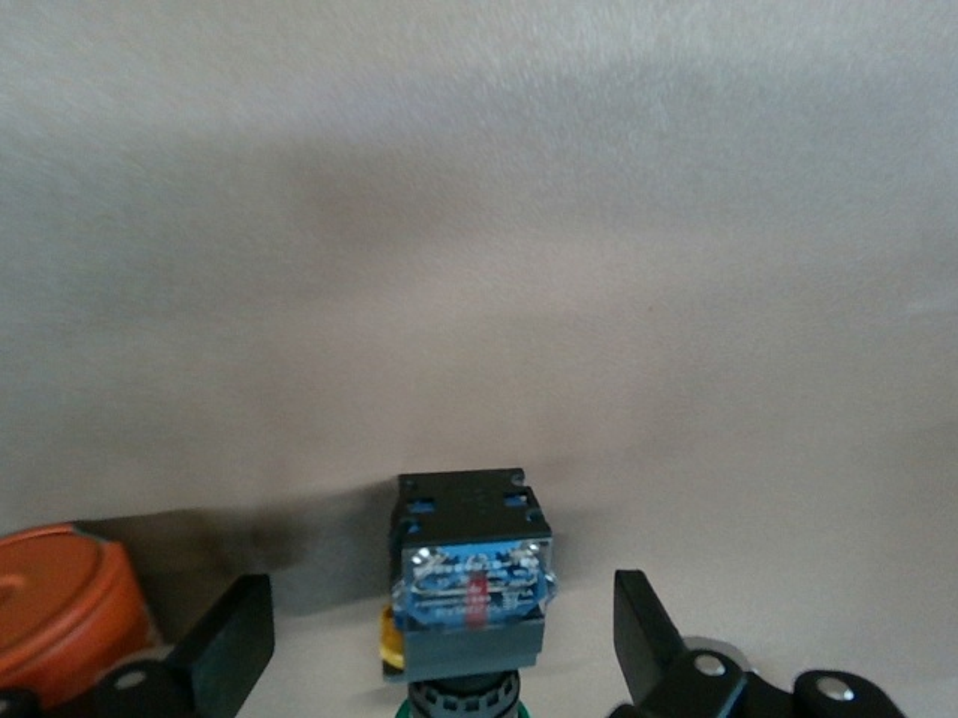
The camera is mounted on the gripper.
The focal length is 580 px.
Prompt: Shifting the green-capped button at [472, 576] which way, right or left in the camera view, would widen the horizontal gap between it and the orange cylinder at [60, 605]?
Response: Right.

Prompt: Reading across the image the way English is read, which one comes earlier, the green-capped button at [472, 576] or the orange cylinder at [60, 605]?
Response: The orange cylinder.

